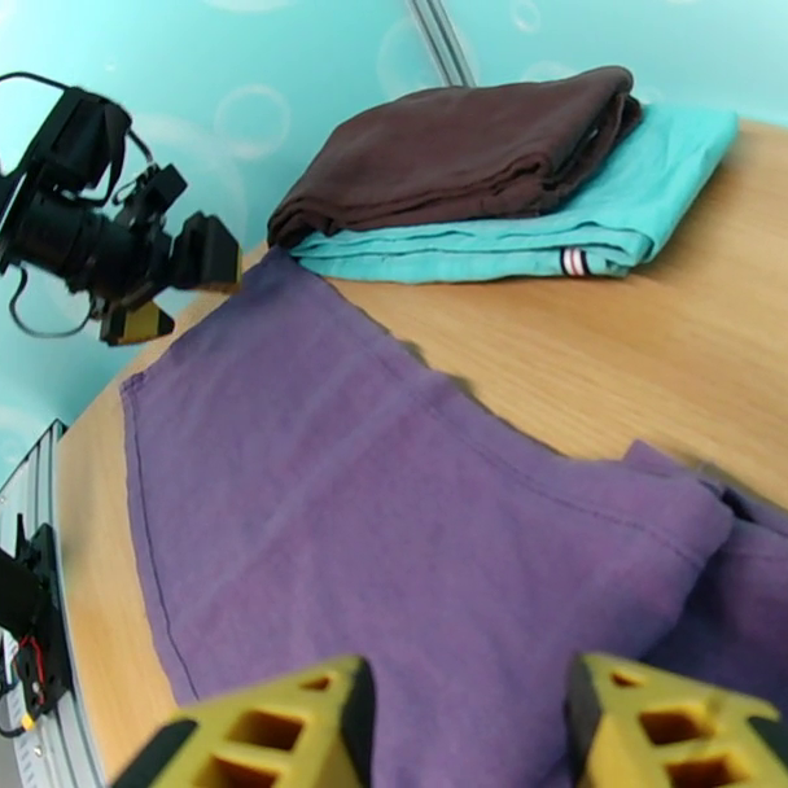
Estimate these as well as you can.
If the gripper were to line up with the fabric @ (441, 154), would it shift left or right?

Looks like left.

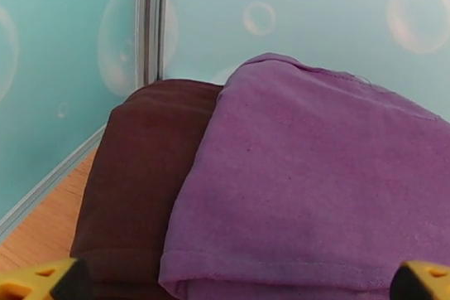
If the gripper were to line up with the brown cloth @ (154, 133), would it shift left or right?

Looks like left.

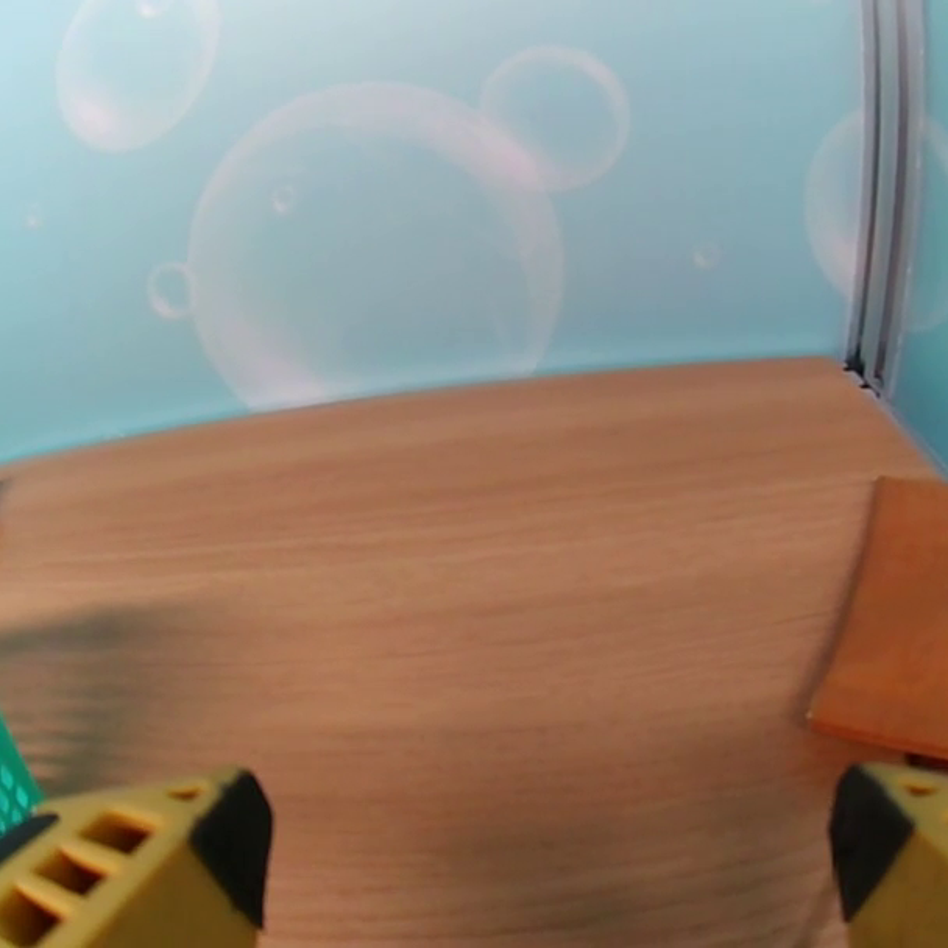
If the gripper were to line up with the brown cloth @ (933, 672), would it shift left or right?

Looks like right.

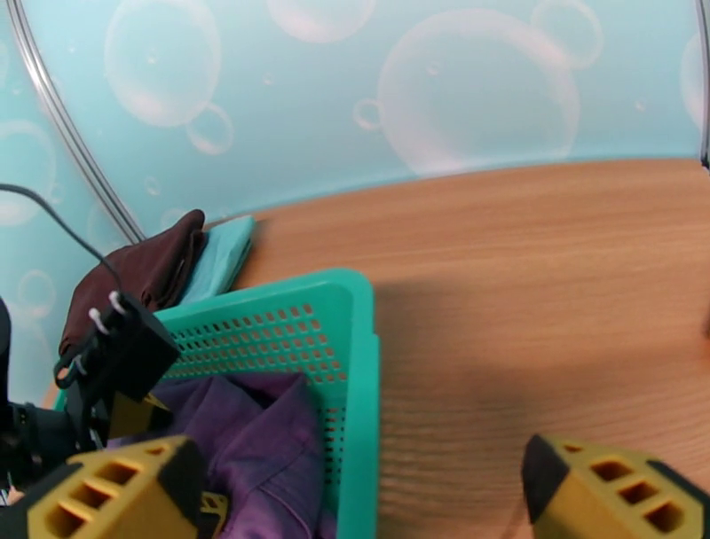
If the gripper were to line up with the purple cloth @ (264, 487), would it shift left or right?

Looks like left.

